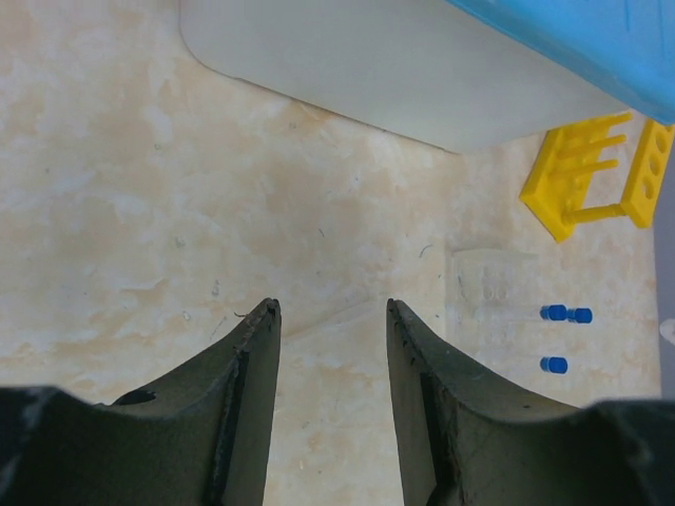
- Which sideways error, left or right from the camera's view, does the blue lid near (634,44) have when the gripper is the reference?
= right
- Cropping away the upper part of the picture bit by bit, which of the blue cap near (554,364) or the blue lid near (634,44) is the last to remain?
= the blue cap
